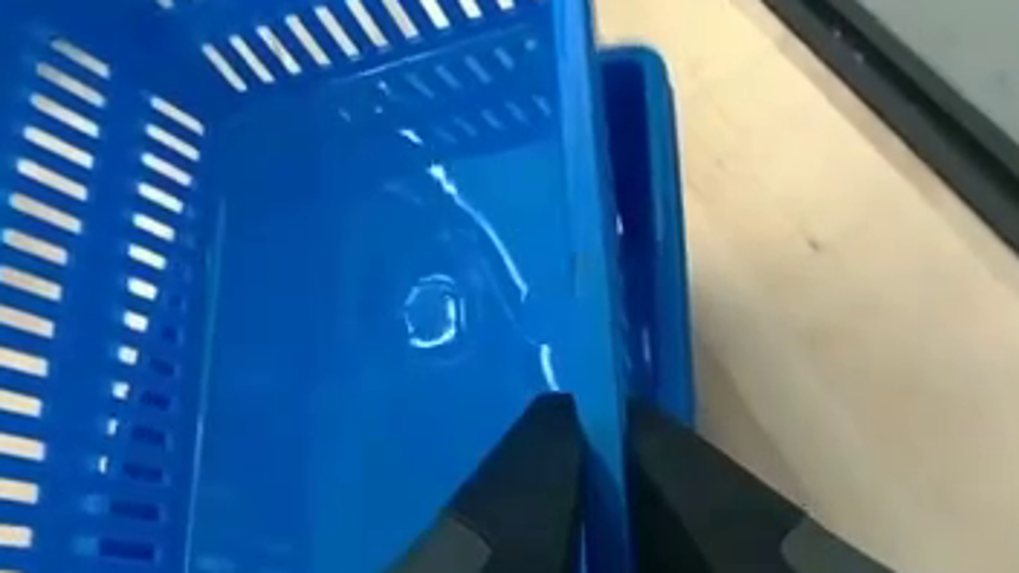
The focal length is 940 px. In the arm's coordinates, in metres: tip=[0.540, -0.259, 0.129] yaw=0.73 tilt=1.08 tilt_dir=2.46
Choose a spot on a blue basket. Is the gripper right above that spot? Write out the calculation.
Blue basket: at (259, 290)
Going straight down, the gripper lands at: (595, 436)
Error right in the picture ≈ -0.074 m
Error up in the picture ≈ 0.066 m
Picture right, in the arm's axes = (cos(yaw), sin(yaw)) = (cos(0.73), sin(0.73)) = (0.745, 0.667)
Picture up, in the arm's axes = (-sin(yaw), cos(yaw)) = (-0.667, 0.745)
Move = error right × picture right + error up × picture up = -0.074 × (0.745, 0.667) + 0.066 × (-0.667, 0.745) = (-0.099, 0.000) m
Target = tip + move = (0.540, -0.259) + (-0.099, 0.000) = (0.441, -0.259) m
Distance to move = √((-0.099)² + 0.000²) = 0.099 m
Lined up (within 0.02 m)? 0.099 ≥ 0.02, so no
